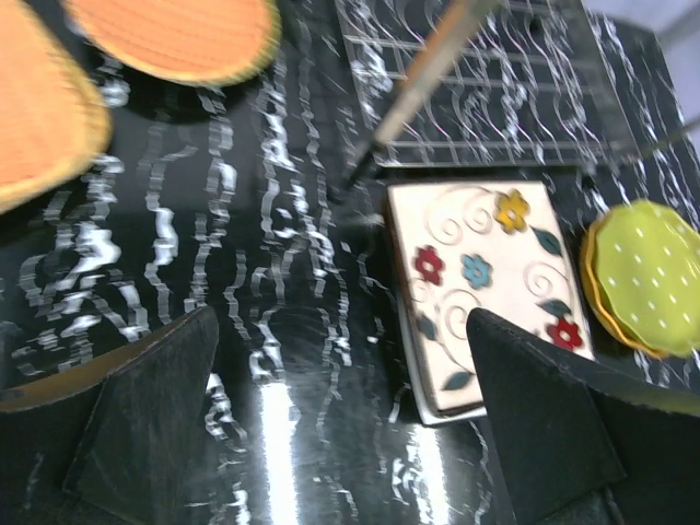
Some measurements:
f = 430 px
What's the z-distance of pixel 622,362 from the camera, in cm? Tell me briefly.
52.3 cm or so.
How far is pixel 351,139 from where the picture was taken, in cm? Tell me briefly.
Maybe 46.8 cm.
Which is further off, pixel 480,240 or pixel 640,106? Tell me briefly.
Looks like pixel 640,106.
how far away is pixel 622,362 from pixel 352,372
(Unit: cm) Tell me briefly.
Estimated: 35.8 cm.
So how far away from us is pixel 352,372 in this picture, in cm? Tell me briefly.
Approximately 39.9 cm.
